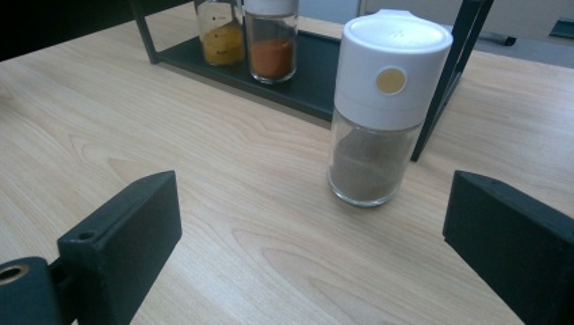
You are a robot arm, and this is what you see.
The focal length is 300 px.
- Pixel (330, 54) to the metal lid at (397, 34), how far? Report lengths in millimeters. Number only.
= 299
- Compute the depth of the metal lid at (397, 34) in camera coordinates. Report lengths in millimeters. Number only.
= 161
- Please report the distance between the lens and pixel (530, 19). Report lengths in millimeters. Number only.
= 1244
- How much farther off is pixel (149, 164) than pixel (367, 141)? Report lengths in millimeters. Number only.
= 94
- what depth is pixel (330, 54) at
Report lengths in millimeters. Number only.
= 445
